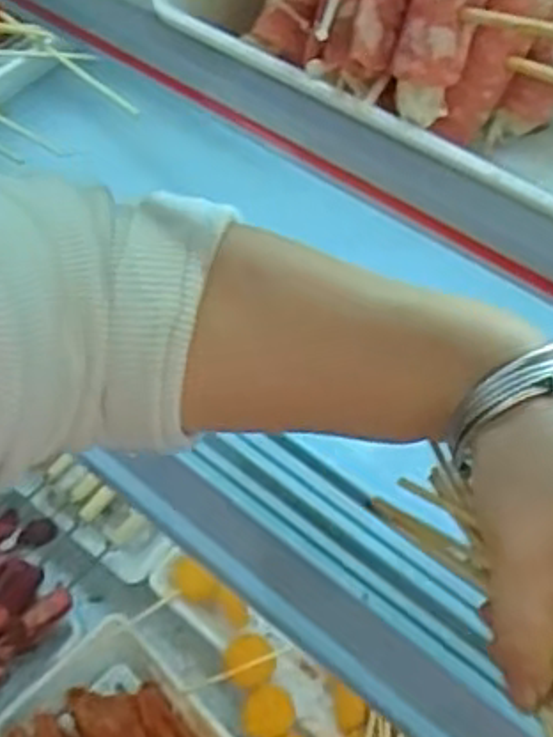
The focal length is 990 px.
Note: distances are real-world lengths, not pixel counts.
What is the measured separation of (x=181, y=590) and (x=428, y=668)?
0.341 m

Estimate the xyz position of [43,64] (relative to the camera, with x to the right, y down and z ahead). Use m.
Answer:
(-0.160, -0.209, 0.660)

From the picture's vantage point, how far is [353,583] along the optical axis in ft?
1.559

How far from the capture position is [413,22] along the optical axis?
0.865ft

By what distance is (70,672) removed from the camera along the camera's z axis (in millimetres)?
764

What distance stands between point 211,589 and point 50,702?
138 millimetres

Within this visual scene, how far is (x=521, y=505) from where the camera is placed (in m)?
0.312

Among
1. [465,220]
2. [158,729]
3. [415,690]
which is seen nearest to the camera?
[465,220]

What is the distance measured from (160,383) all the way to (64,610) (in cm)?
46.0

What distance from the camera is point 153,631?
0.796m

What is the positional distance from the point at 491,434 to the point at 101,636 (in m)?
0.518

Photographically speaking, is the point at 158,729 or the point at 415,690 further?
the point at 158,729

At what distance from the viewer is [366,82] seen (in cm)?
28.1

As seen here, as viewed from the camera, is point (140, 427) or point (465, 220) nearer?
point (465, 220)

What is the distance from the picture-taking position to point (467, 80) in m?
0.276

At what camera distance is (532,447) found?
317mm

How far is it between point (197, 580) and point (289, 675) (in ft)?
0.311

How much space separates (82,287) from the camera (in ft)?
1.120

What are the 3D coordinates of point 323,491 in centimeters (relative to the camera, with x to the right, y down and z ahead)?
(2.3, 5.7, 48.6)

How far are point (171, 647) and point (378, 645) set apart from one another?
0.357 m

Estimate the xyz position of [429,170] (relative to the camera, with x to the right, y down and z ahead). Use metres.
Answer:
(0.046, -0.060, 0.291)

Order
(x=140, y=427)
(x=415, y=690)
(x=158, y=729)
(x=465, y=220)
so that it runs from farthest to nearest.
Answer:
1. (x=158, y=729)
2. (x=415, y=690)
3. (x=140, y=427)
4. (x=465, y=220)

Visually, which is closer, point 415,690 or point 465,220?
point 465,220
